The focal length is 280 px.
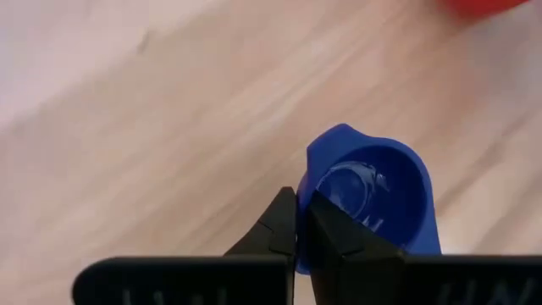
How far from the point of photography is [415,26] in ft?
0.607

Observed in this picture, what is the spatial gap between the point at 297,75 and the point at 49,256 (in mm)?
153

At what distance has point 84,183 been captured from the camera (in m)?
0.128

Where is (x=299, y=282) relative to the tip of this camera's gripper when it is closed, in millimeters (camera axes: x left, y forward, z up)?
(-5, 47, -54)

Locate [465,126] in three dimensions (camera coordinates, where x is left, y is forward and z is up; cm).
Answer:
(-13.8, 19.6, 2.0)

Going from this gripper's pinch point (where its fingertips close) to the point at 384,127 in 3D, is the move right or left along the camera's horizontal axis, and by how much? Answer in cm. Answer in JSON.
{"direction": "right", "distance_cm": 6.2}

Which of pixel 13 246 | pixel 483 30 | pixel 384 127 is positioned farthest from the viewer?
pixel 483 30

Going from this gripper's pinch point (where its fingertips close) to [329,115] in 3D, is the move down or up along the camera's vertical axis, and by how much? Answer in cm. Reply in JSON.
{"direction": "up", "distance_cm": 4.3}

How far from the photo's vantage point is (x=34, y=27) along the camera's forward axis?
0.409 feet

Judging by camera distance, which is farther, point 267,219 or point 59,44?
point 59,44

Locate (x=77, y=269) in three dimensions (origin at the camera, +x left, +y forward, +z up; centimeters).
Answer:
(9.1, 12.7, -5.4)

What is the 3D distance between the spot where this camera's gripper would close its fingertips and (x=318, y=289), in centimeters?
3.7

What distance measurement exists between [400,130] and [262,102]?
0.312ft

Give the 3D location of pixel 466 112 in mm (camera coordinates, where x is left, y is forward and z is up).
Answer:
(-139, 196, 31)

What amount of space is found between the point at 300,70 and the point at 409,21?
0.294 ft

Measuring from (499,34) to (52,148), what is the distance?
0.986ft

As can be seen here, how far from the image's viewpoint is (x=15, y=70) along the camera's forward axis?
0.122 meters

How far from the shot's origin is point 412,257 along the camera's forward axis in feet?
0.117

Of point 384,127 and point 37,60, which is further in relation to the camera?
point 384,127

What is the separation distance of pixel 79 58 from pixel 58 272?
0.100 m

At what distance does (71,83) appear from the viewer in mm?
128

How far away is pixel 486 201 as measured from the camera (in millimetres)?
200

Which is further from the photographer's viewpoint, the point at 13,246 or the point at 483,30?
the point at 483,30

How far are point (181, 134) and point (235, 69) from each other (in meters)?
0.046

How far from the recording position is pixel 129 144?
13.4cm

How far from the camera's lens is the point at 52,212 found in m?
0.124

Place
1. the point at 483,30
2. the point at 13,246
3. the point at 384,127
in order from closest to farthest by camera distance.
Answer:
1. the point at 13,246
2. the point at 384,127
3. the point at 483,30
